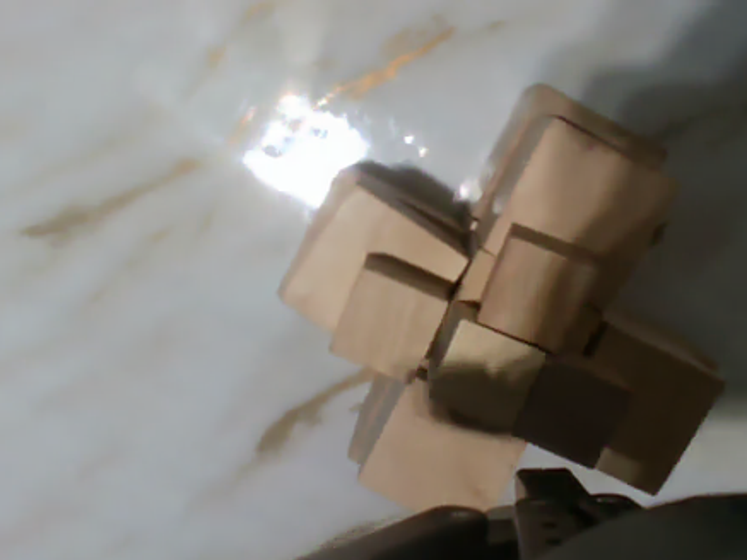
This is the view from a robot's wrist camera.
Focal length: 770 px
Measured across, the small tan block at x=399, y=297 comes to 1.2 inches.
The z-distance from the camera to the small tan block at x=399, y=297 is 9.7 inches.
